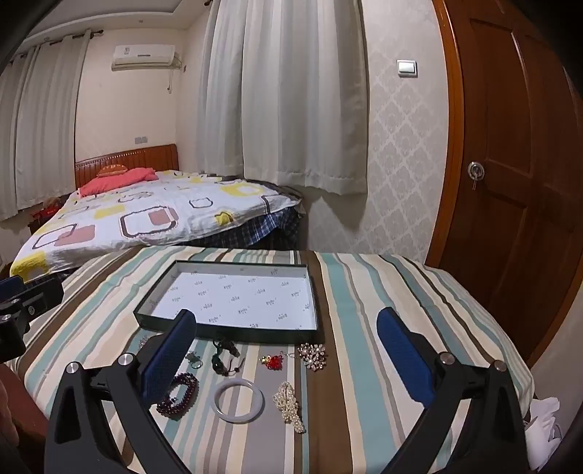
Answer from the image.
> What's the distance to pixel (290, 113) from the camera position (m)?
Looks like 0.974 metres.
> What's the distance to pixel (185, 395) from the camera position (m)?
Looks like 0.233 metres.
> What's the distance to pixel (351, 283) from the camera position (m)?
Looks like 0.511 metres.
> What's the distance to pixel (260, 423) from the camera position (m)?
Looks like 0.214 metres.
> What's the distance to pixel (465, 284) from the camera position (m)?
Looks like 0.688 metres.
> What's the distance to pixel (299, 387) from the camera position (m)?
Looks like 0.270 metres.
